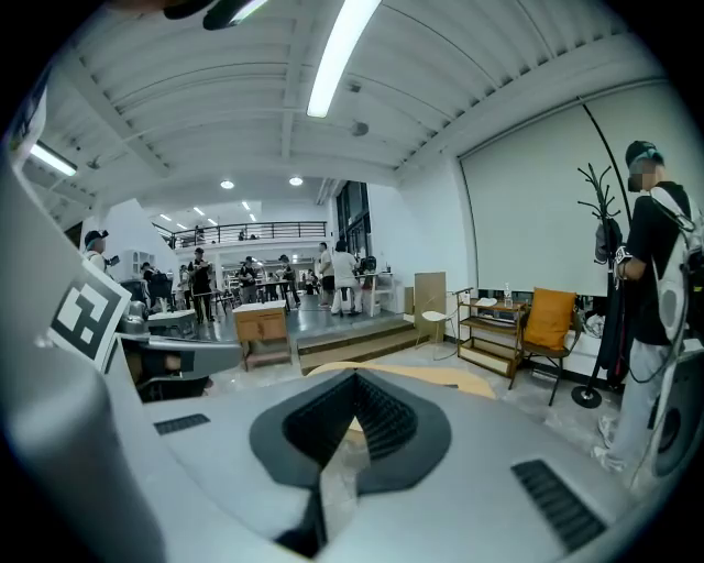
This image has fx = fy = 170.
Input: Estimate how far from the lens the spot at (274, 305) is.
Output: 1.88 meters
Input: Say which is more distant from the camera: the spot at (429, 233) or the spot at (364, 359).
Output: The spot at (429, 233)
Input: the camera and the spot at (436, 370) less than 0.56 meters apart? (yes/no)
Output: No
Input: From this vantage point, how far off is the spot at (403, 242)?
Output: 2.87 meters
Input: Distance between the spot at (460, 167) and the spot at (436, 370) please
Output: 2.48 meters
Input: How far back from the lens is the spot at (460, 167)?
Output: 1.75 meters
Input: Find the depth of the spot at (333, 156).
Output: 2.18 meters
